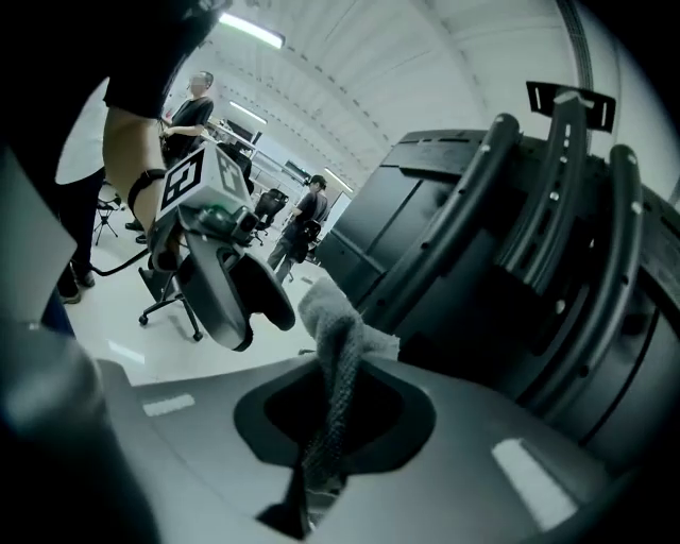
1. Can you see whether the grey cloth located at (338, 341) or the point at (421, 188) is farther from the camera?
point at (421, 188)
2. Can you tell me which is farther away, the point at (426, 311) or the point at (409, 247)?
point at (409, 247)
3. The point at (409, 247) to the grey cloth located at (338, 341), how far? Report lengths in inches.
13.1
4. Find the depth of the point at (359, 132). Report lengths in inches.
96.8
